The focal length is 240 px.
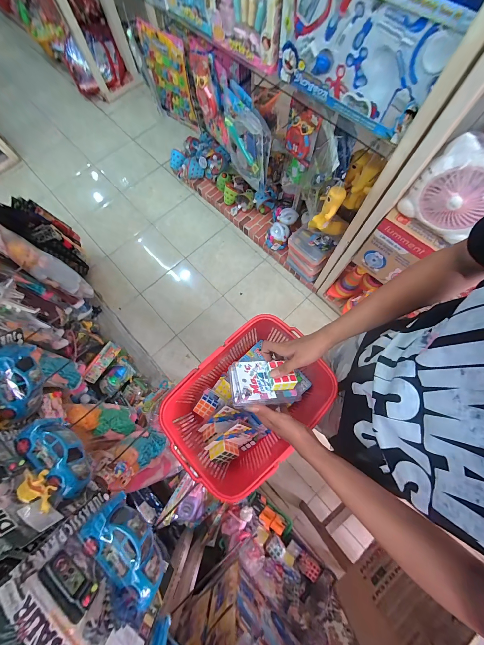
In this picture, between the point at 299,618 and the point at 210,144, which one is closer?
the point at 299,618

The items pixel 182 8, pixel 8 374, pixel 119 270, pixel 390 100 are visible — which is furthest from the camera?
pixel 119 270

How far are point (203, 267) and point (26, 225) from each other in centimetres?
91.9

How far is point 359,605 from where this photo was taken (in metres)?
0.543

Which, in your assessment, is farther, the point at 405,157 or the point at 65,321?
the point at 65,321

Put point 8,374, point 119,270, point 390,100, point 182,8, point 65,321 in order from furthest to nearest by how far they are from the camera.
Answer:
1. point 119,270
2. point 65,321
3. point 182,8
4. point 390,100
5. point 8,374

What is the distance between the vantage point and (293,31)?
27.24 inches

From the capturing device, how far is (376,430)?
0.359 metres

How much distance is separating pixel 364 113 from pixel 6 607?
122.5 cm

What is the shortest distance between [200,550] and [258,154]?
1.726 meters

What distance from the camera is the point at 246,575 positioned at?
730 millimetres

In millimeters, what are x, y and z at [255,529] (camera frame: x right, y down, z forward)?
(55, 869, 1001)

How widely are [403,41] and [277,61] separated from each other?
388mm

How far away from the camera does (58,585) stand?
0.300 meters

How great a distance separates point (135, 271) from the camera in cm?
160.5

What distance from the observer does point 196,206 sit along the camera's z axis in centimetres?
172.1

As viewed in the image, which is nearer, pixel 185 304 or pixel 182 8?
pixel 182 8

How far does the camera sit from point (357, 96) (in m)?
0.696

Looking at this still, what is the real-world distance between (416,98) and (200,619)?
1485mm

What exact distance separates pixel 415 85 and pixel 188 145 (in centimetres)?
147.3

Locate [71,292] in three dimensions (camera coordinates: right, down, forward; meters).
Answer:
(-0.832, -0.146, 1.164)

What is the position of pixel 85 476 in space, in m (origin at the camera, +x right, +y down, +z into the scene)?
(-0.293, 0.289, 0.447)

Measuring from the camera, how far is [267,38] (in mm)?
747
